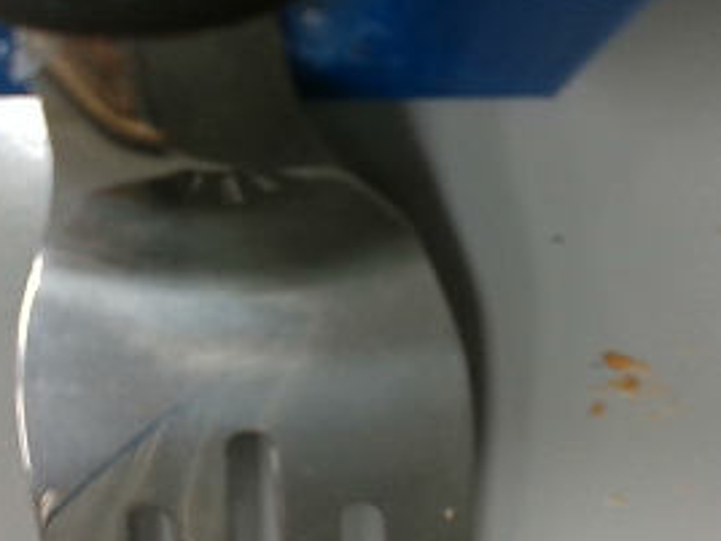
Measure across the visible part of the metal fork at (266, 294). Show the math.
Real span ≈ 3.9 cm
Endpoints: (28, 294), (442, 294)
Apparent span = 442 - 28 = 414 px
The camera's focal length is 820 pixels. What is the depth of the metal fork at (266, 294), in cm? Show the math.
Distance = focal length · real span / apparent span = 820 · 3.9 / 414 = 7.7 cm
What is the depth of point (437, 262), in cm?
8.1
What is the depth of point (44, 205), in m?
0.077
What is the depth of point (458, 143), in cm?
7.8
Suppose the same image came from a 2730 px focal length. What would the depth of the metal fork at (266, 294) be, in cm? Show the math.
Distance = focal length · real span / apparent span = 2730 · 3.9 / 414 = 25.7 cm
